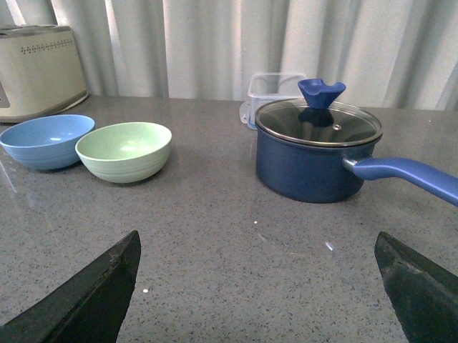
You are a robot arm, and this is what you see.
the green bowl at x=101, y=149 lateral offset from jaws ... 21.0 centimetres to the left
fingertips to the green bowl along approach axis ... 32.9 centimetres
